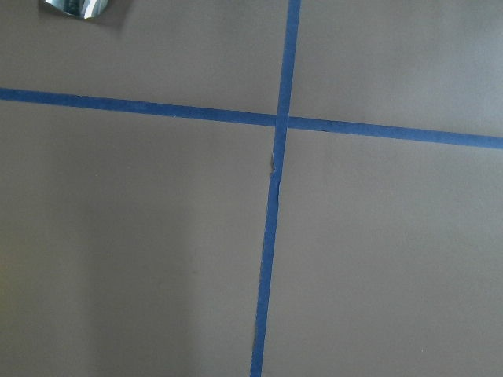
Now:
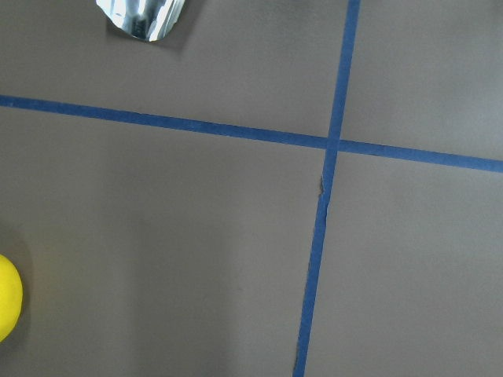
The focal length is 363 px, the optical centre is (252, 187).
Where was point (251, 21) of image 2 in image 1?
out of view
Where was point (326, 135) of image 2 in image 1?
[275, 112]
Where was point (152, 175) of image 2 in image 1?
[97, 160]
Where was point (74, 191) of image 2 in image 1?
[14, 180]
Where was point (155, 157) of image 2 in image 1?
[99, 141]
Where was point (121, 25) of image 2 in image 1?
[53, 1]
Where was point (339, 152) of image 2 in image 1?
[288, 129]
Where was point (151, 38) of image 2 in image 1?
[86, 15]
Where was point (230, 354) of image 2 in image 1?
[189, 338]
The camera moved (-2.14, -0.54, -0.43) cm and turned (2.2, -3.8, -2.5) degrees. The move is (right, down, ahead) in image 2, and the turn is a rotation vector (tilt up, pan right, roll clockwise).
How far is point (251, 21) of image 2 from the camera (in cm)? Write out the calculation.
Same point in image 1: out of view, so can't triangulate
Estimated depth ≈ 31.4 cm
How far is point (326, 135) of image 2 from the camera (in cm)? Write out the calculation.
Same point in image 1: (275, 112)
Lens distortion: small
With the camera's turn undone = (275, 112) rotated by (-2.2, 3.8, 2.5) degrees = (302, 128)
Parallax in x = 302 - 326 = -24 px
Pixels from centre = 302 - 252 = 50 px
Depth = (focal length * move right - pixels from centre * move ahead) / parallax = (363 * (-2.14) - 50 * (-0.43)) / (-24) = (-776.82 - (-21.5)) / (-24) = -755.32 / (-24) = 31.5 cm
